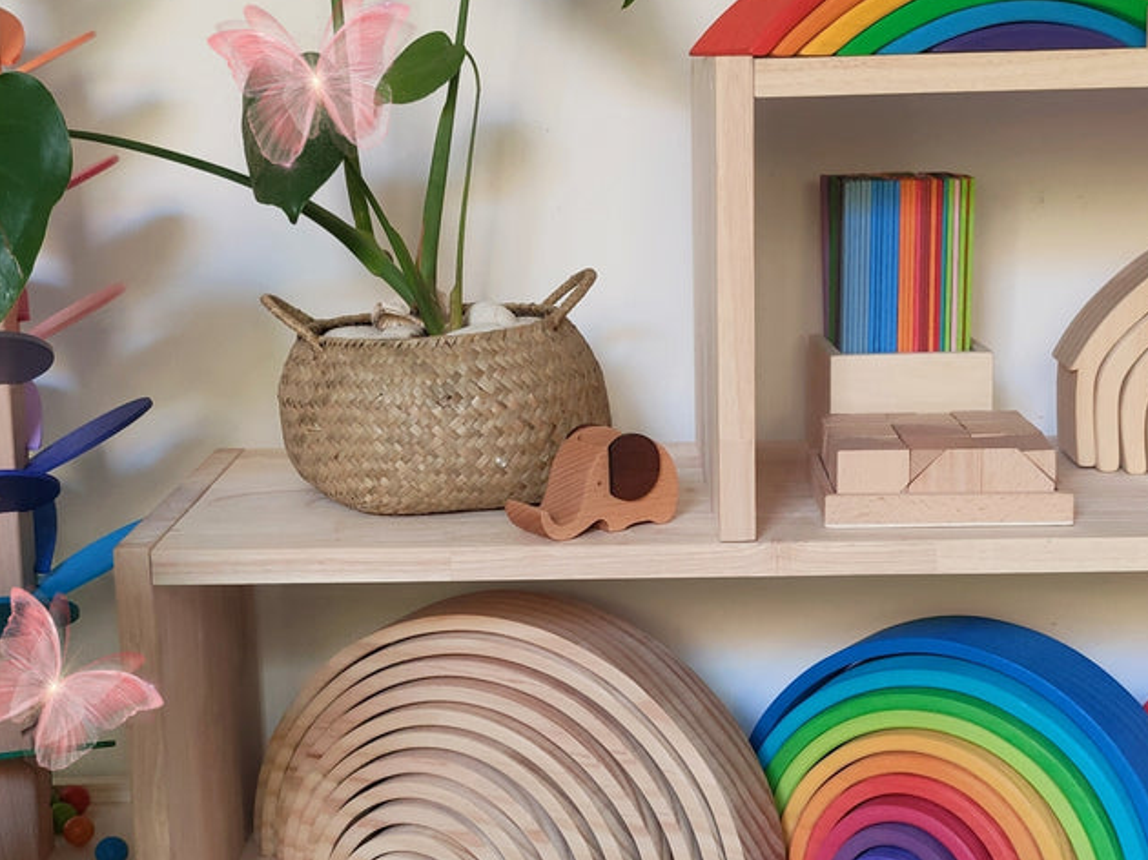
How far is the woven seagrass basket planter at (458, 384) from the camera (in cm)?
119.8
